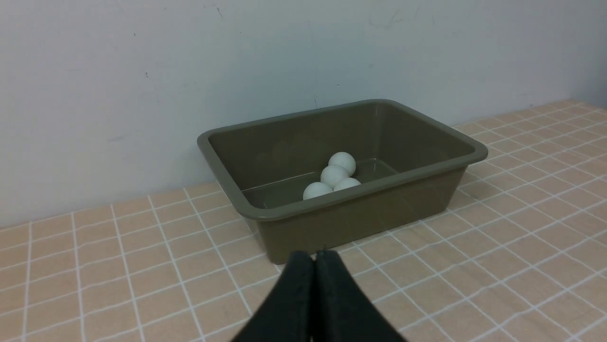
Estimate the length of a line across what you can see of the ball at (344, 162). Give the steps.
Actual size ≈ 3.7 cm
Endpoints: (332, 155), (355, 168)
Apparent size = √((355 − 332)² + (168 − 155)²) = 26 px
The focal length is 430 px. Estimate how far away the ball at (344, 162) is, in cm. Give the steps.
Distance from the camera = focal length × actual size / apparent size = 430 × 3.7 / 26 = 61.2 cm
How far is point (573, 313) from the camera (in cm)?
39.8
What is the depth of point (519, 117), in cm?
82.8
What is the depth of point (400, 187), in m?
0.462
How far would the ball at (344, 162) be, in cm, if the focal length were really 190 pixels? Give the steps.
Distance from the camera = focal length × actual size / apparent size = 190 × 3.7 / 26 = 27.0 cm
